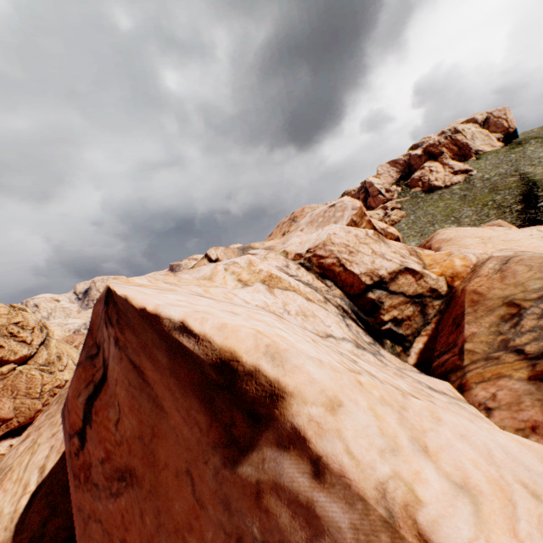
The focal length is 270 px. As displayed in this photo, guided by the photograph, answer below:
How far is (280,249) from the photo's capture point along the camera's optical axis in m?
21.1

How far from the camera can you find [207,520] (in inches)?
125

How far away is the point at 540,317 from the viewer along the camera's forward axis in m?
9.88

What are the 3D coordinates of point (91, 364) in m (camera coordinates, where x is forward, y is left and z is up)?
(5.75, 3.82, -1.97)

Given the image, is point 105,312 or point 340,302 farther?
point 340,302

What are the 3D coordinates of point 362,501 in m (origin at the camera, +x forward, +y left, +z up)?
(2.41, -0.81, -2.04)

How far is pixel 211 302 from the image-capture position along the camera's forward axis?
5.82m

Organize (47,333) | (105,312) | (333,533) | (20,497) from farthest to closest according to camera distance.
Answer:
(47,333), (20,497), (105,312), (333,533)

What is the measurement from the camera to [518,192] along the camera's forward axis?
174ft

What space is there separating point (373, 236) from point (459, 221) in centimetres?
5431

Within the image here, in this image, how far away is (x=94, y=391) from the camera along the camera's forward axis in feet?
17.3

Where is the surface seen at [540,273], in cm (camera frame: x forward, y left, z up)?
(1133, -1124, -9)

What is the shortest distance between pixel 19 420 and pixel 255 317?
61.8 m

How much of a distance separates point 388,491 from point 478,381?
907 centimetres

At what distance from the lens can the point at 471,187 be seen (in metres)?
66.4

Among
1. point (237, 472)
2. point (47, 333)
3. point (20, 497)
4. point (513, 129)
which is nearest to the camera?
point (237, 472)

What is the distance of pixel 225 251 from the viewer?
2105cm

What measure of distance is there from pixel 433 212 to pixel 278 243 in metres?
57.6

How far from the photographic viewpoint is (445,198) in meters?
68.2

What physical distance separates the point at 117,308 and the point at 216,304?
189cm

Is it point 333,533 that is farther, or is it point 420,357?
point 420,357

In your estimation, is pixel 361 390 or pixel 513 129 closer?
pixel 361 390

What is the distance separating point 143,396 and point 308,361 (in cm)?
253
